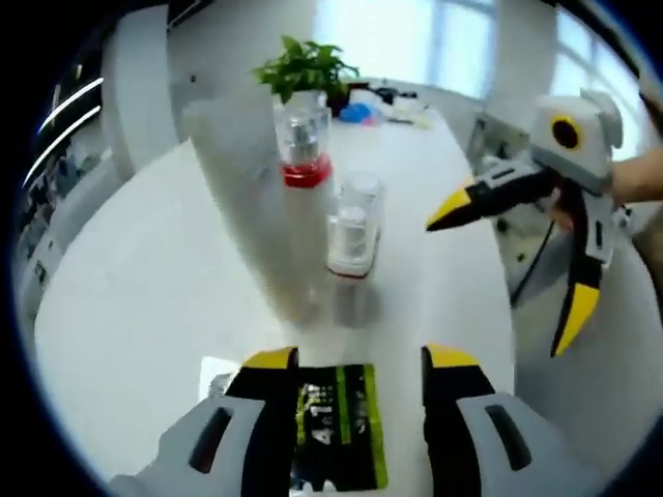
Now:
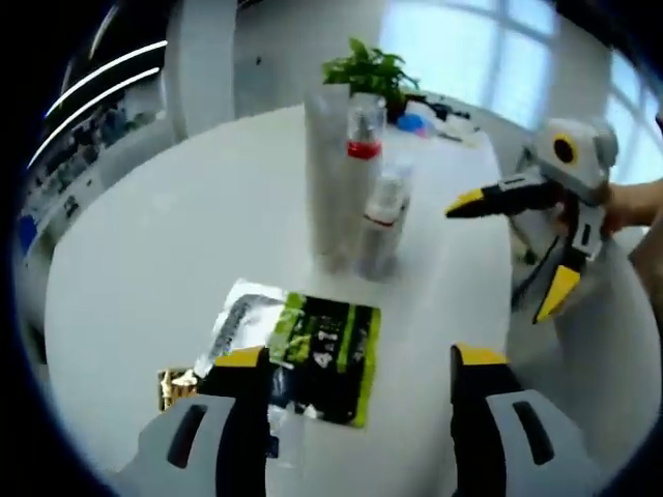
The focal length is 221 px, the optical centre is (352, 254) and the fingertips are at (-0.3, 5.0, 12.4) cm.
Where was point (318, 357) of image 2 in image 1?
[319, 435]
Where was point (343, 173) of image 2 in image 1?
[287, 210]
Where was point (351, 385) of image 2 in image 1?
[362, 453]
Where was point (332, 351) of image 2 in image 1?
[331, 425]
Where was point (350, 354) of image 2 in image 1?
[352, 423]
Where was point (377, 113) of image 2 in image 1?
[319, 116]
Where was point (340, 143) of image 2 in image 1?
[273, 172]
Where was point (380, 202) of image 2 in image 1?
[346, 251]
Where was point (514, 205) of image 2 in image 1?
[504, 202]
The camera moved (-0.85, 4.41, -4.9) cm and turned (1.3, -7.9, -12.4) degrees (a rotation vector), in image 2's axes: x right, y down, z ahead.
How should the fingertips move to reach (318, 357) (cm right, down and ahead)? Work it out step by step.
Same point in image 1: (319, 435)
Lens distortion: too large to triangulate
Estimated depth ≈ 17.4 cm
Right of the camera ≈ -2.9 cm
Down from the camera ≈ 8.9 cm
Offset = (right, down, depth) − fingertips = (-2.9, 8.9, 17.4) − (-0.3, 5.0, 12.4) = (-2.6, 3.9, 5.0) cm
Between the fingers? no
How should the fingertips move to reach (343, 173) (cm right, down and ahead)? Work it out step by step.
Same point in image 1: (287, 210)
Lens distortion: too large to triangulate
Estimated depth ≈ 18.1 cm
Right of the camera ≈ -0.8 cm
Down from the camera ≈ -7.0 cm
Offset = (right, down, depth) − fingertips = (-0.8, -7.0, 18.1) − (-0.3, 5.0, 12.4) = (-0.5, -12.0, 5.7) cm
Between the fingers? no
